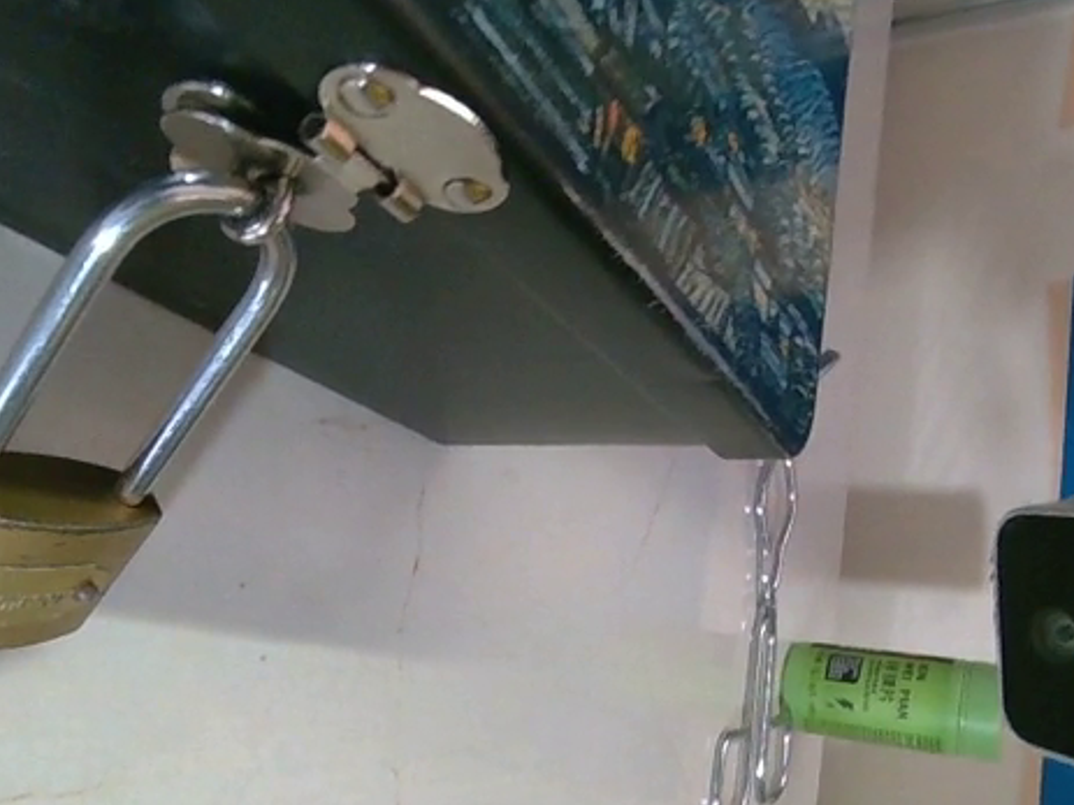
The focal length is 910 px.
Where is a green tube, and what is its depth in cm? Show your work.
Pixel: (915, 704)
Endpoints: (887, 742), (897, 655)
Span in pixels = √((897 - 887)² + (742 - 655)²) = 88 px
Physical span ≈ 4.5 cm
Depth = focal length · physical span / span in pixels = 910 · 4.5 / 88 = 46.5 cm
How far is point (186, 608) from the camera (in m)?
0.158
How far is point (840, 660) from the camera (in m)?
0.483
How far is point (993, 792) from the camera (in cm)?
60.9
